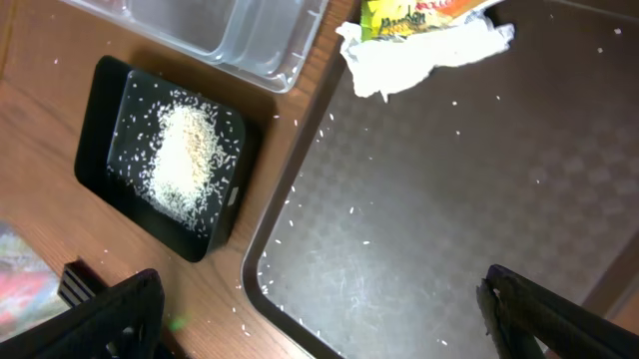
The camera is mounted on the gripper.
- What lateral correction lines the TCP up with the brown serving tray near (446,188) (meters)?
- Right: 0.117 m
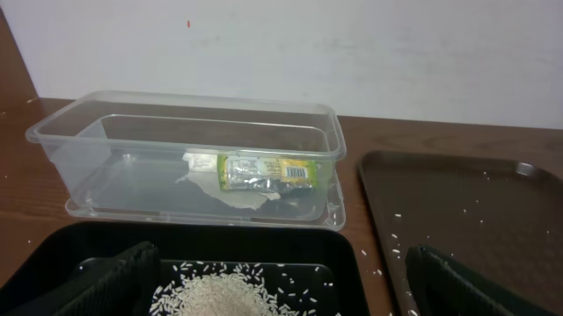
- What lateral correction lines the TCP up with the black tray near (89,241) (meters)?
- Left: 0.182 m
